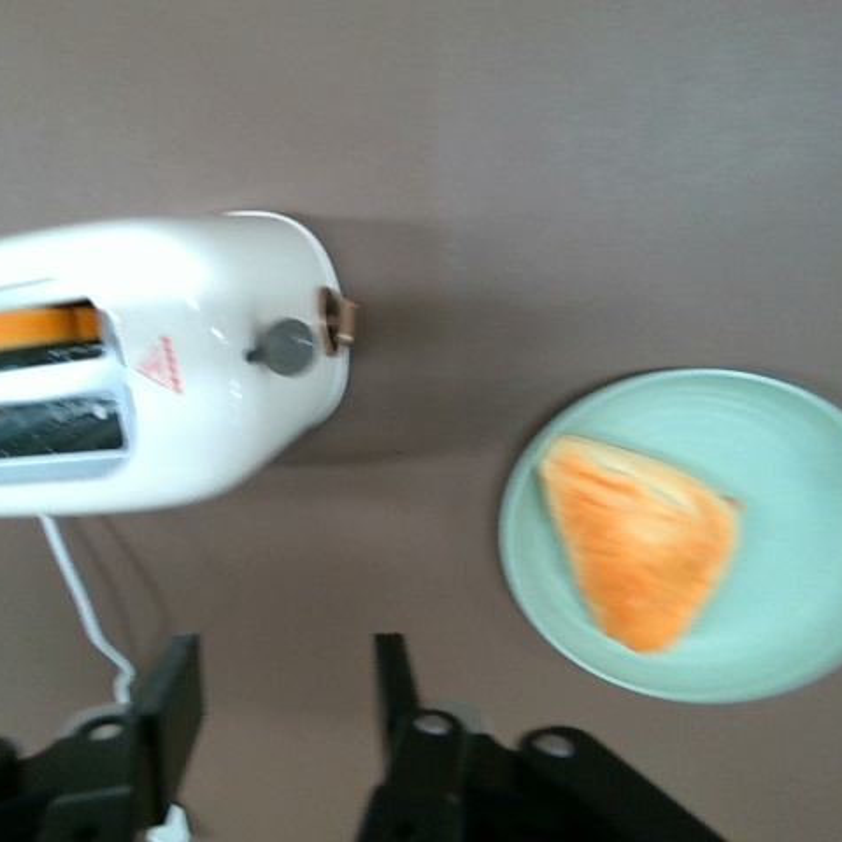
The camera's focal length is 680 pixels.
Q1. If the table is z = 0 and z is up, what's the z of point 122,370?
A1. ~16.1 centimeters

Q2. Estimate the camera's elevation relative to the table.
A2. ~40.5 centimeters

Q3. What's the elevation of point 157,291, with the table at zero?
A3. ~16.2 centimeters

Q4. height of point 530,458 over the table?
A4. ~1.5 centimeters

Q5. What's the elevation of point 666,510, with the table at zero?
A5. ~3.9 centimeters

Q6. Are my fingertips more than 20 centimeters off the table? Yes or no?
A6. yes

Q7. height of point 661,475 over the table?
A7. ~2.6 centimeters

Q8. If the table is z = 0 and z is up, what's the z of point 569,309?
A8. ~0.0 centimeters

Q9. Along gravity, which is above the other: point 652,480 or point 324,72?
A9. point 652,480

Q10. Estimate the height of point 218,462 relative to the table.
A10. ~15.2 centimeters

